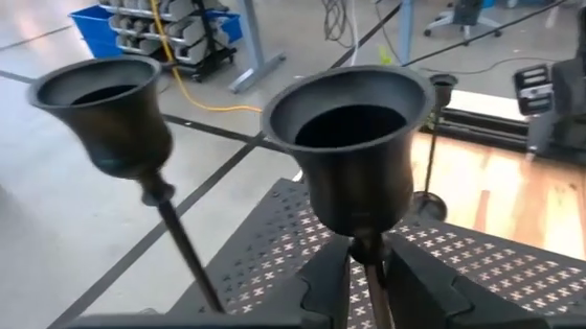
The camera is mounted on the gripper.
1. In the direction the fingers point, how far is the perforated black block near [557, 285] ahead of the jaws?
12.0 centimetres.
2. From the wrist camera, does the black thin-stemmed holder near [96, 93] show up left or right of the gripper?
Left.
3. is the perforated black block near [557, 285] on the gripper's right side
Yes.
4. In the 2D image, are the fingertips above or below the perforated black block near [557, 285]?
Above.
